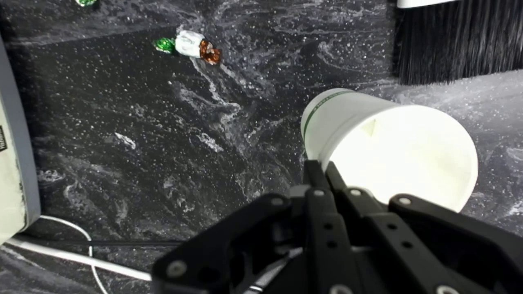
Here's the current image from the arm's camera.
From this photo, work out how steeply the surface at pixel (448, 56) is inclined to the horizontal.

3 deg

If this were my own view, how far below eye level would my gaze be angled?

65 deg

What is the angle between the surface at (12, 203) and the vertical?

3 deg

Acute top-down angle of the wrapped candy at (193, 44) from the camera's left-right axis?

13 deg

